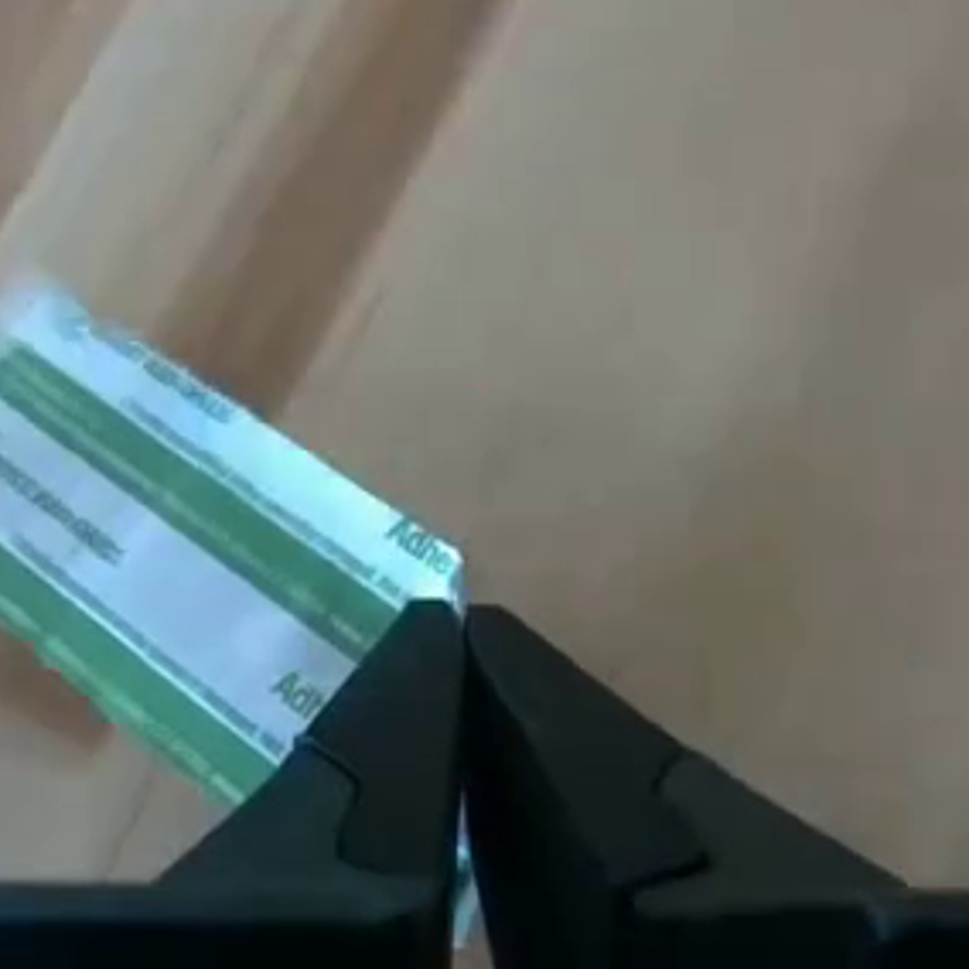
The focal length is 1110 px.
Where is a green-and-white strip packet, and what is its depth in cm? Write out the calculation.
Position in the image: (168, 547)
Edges: (48, 660), (249, 415)
Size in pixels = √((249 − 48)² + (660 − 415)²) = 317 px
True size ≈ 3.5 cm
Depth = focal length × true size ÷ size in pixels = 1110 × 3.5 ÷ 317 = 12.3 cm
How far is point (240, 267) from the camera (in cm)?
13.5
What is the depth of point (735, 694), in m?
0.119
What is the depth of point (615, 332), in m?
0.129
